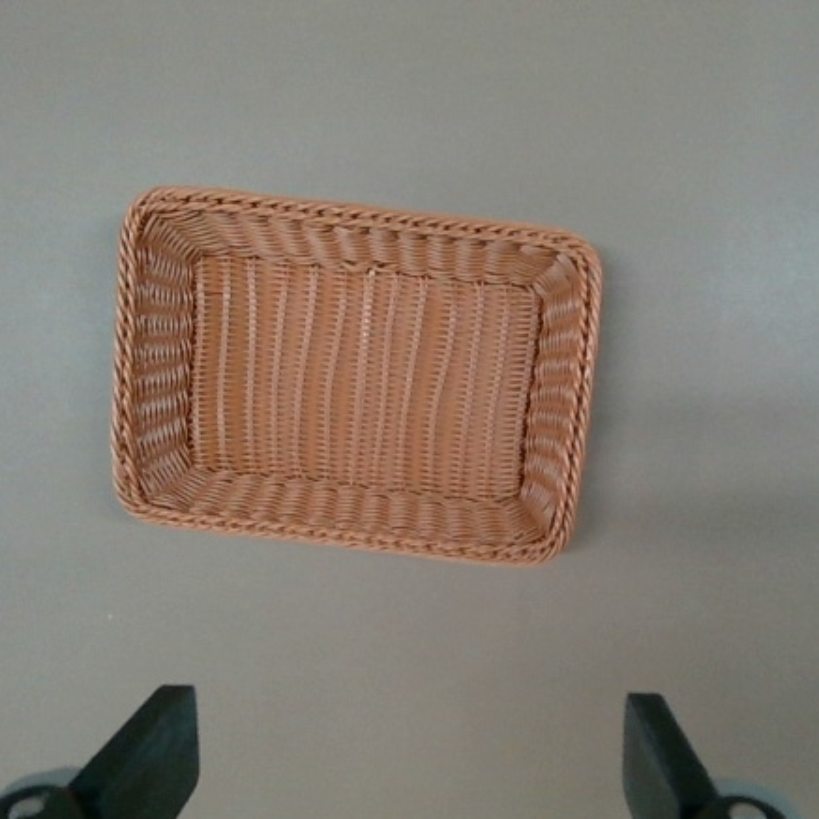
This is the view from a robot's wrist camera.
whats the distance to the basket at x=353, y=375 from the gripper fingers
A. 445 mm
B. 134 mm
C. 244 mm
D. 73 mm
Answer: A.
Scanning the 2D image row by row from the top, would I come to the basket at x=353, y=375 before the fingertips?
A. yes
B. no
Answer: A.
